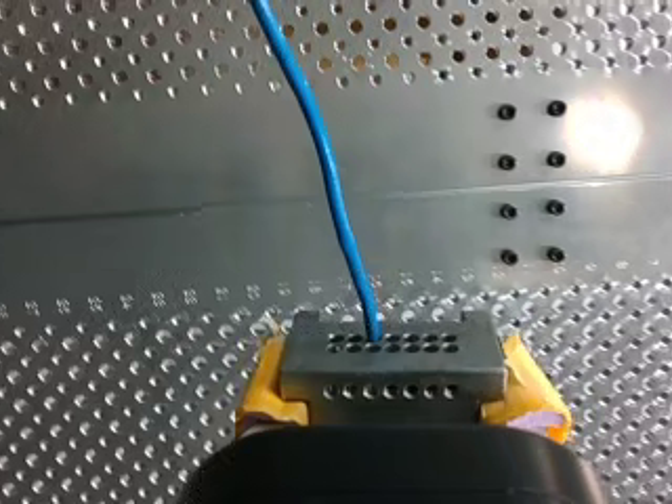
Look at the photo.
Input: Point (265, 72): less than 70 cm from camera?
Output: Yes.
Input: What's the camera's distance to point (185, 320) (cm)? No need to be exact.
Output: Maybe 42 cm.
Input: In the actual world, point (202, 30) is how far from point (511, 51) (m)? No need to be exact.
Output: Looks like 0.18 m.
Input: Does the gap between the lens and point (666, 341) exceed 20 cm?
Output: Yes.
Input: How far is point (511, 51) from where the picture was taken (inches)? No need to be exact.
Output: Estimated at 15 in.
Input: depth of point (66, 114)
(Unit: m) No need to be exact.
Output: 0.39 m from the camera.
